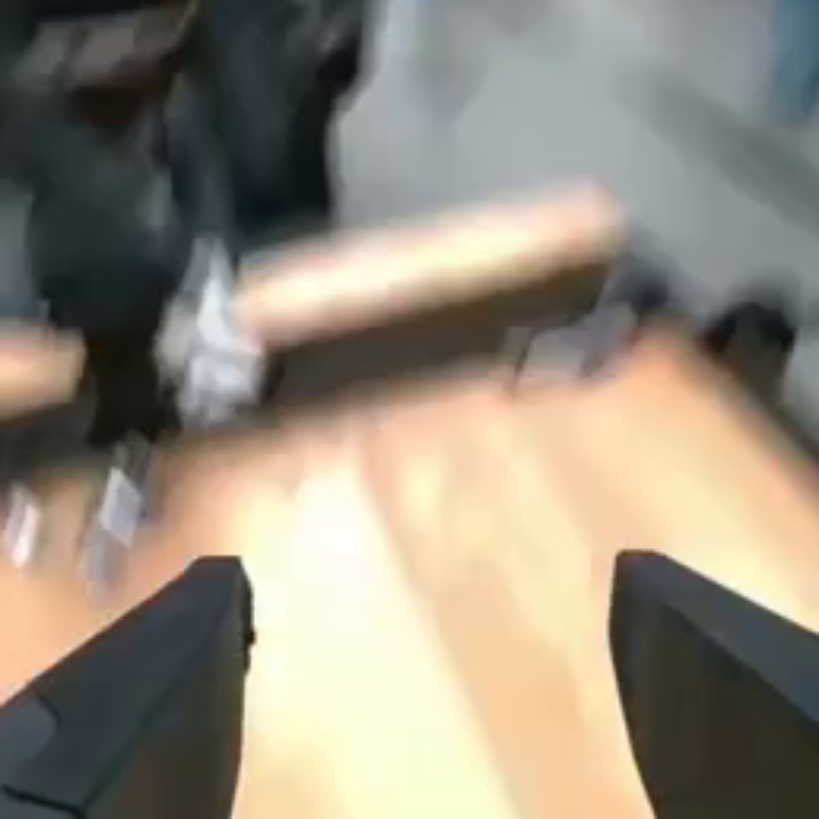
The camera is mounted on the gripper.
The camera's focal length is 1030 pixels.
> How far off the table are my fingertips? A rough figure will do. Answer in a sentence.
The drop is 342 millimetres.
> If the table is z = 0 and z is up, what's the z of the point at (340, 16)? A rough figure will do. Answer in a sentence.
It's 313 millimetres up.
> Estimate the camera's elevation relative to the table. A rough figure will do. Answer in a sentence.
It's 428 millimetres up.
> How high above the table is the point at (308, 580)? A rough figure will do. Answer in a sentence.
It's 0 millimetres up.
